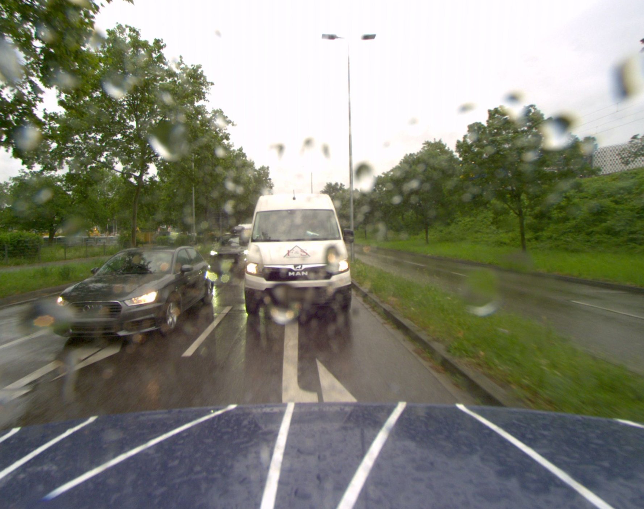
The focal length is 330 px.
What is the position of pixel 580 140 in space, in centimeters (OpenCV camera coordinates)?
(1262, -566, 1732)

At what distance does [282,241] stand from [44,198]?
35240mm

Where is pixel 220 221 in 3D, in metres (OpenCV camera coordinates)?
(-13.30, -4.22, 41.23)

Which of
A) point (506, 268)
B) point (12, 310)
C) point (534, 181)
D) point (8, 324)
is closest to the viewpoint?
point (8, 324)

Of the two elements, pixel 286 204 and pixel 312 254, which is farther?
pixel 286 204

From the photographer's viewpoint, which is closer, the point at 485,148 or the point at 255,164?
the point at 485,148

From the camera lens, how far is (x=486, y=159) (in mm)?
23085

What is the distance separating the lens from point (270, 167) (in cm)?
5811

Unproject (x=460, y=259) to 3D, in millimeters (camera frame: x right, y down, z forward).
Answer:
(8011, 266, 20399)

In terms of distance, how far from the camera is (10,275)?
13.1 m

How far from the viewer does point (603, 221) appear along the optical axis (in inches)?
905

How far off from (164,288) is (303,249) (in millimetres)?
2617

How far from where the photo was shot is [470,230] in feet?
122

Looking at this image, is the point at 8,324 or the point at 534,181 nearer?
the point at 8,324

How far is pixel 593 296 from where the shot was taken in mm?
12186

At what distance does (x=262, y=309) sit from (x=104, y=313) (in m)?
2.32

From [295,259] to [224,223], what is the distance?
37.7 meters

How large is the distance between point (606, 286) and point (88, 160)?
22276 mm

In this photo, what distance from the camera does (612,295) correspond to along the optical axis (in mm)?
10106

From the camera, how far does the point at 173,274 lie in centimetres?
583

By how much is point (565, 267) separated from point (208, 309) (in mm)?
13379

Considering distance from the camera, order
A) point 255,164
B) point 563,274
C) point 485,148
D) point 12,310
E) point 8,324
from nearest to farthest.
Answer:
point 8,324, point 12,310, point 563,274, point 485,148, point 255,164

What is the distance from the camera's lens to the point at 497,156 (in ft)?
60.3
